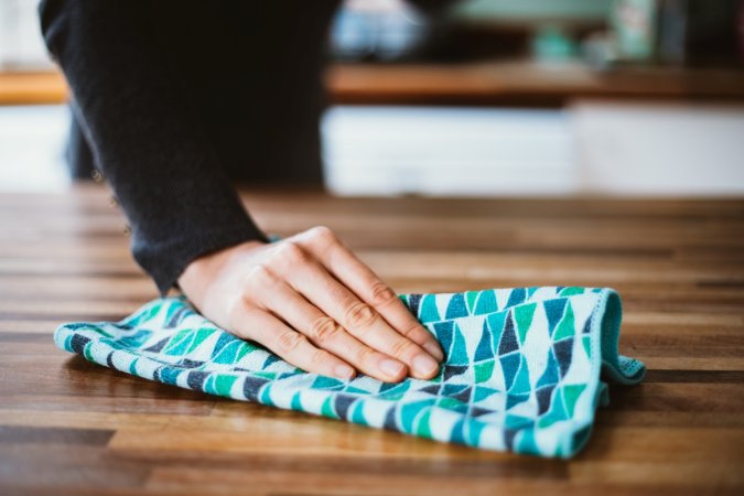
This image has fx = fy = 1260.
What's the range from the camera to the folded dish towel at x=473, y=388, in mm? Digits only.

690

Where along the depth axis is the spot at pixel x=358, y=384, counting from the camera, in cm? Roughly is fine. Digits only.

70

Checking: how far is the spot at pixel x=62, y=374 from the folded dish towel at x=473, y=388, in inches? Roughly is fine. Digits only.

10

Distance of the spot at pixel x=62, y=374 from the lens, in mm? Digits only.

739

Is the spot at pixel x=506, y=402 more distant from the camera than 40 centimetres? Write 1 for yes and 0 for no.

1

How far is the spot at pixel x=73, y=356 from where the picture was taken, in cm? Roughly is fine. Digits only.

77

